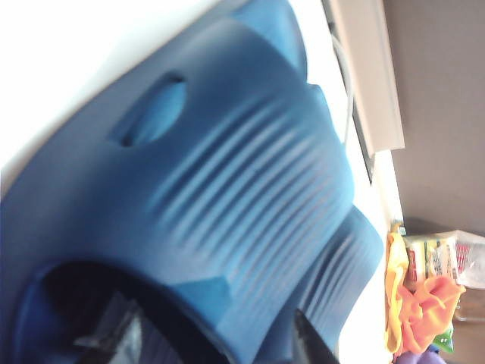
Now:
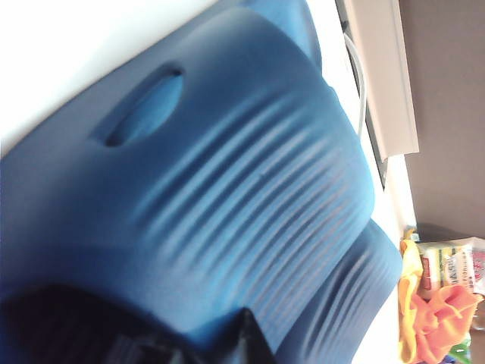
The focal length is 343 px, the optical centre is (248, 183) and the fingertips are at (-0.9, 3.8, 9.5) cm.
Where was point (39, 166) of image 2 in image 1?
[65, 164]
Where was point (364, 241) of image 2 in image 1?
[348, 226]
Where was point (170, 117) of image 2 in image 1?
[176, 119]
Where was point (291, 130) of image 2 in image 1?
[280, 131]
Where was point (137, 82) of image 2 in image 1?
[145, 88]
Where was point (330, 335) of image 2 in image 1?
[318, 311]
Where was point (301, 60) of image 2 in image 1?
[287, 70]
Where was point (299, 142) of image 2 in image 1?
[288, 141]
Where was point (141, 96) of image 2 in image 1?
[149, 101]
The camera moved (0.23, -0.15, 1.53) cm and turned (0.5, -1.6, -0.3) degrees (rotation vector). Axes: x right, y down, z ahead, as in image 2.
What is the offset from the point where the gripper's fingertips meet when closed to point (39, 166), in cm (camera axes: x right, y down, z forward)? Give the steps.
Match in image 1: (65, 164)
Lens distortion: small
Without the rotation = (65, 164) rotated by (-0.5, 1.6, 0.3) degrees = (77, 166)
Shift in x = 77 - 39 = 38 px
Pixels from centre = 77 - 248 = -171 px
Depth = (focal length * move right - pixels from centre * move ahead) / shift = (343 * 0.23 - (-171) * 1.53) / 38 = (78.89 - (-261.63)) / 38 = 340.52 / 38 = 9.0 cm
Right of the camera = (x - centre x) * depth / focal length = (39 - 248) * 9.0 / 343 = -5.5 cm
Down from the camera = (y - centre y) * depth / focal length = (166 - 183) * 9.0 / 343 = -0.4 cm
Offset = (right, down, depth) - fingertips = (-5.5, -0.4, 9.0) - (-0.9, 3.8, 9.5) = (-4.6, -4.2, -0.5) cm
Would the fingertips close on that exact spot? no
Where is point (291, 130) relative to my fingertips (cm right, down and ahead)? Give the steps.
Match in image 1: (280, 131)
Lens distortion: small
Without the rotation = (280, 131) rotated by (-0.5, 1.6, 0.3) degrees = (290, 134)
Shift in y = 134 - 130 = 4 px, too small to triangulate
Estimated depth ~ 10.8 cm
Right of the camera = (x - centre x) * depth / focal length = (291 - 248) * 10.8 / 343 = 1.4 cm
Down from the camera = (y - centre y) * depth / focal length = (130 - 183) * 10.8 / 343 = -1.7 cm
Offset = (right, down, depth) - fingertips = (1.4, -1.7, 10.8) - (-0.9, 3.8, 9.5) = (2.3, -5.5, 1.3) cm
Would the fingertips close on that exact spot? no
